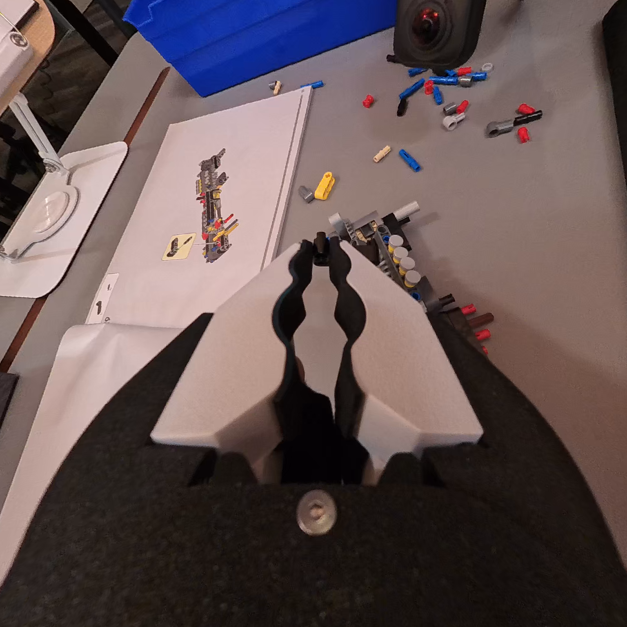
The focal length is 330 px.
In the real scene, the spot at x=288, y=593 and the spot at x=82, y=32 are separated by 105.2 inches, point to point.
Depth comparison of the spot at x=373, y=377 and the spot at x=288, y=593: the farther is the spot at x=373, y=377.
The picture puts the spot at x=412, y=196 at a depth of 9.0 inches.
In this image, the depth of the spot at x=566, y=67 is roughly 8.4 inches.
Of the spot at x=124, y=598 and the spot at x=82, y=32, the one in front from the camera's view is the spot at x=124, y=598.
